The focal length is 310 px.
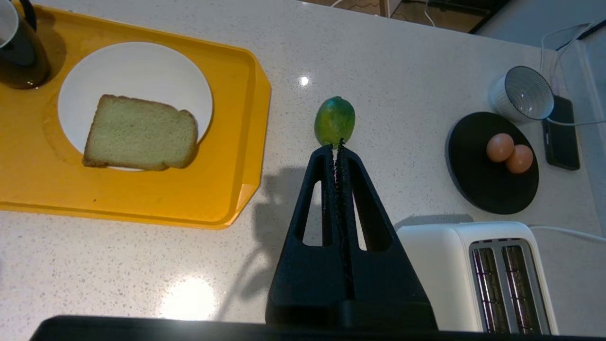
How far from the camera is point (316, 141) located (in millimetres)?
513

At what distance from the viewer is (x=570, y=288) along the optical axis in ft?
1.808

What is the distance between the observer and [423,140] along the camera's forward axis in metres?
0.567

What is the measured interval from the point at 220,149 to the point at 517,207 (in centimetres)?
54.2

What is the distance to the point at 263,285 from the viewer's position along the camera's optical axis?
0.436m

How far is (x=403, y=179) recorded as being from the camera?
1.759ft

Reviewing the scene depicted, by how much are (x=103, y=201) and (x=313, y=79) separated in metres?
0.379

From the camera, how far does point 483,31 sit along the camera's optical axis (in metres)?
1.009

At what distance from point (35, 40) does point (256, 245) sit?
15.51 inches

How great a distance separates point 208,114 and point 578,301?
2.381 feet

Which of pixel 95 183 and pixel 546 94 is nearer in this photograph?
pixel 95 183

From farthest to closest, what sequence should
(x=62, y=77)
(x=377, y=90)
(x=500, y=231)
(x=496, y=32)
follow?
(x=496, y=32), (x=377, y=90), (x=62, y=77), (x=500, y=231)

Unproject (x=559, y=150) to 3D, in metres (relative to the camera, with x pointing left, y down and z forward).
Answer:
(-0.534, -0.041, 0.633)

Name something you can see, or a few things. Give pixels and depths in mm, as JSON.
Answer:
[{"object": "white toaster", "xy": [483, 270], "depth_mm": 355}, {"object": "striped bowl", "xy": [522, 97], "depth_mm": 610}, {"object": "black dish", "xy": [477, 189], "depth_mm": 554}]

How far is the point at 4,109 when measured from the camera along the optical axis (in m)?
0.411

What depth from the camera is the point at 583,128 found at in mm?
665

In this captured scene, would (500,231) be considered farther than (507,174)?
No

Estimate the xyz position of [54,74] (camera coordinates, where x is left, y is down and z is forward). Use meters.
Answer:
(0.366, -0.140, 0.436)
